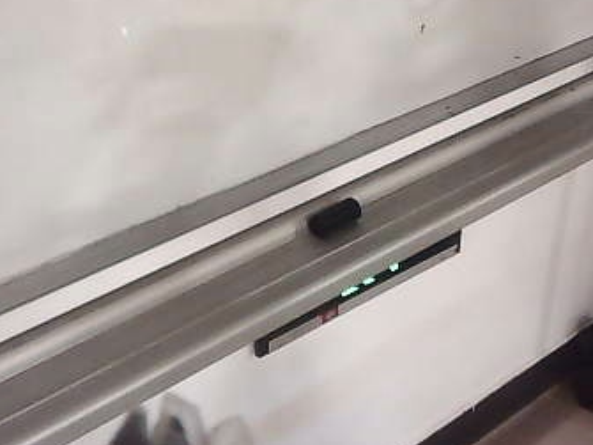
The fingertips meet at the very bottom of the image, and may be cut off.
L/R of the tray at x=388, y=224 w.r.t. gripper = right
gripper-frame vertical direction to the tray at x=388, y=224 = down
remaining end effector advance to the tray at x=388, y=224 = 357 millimeters
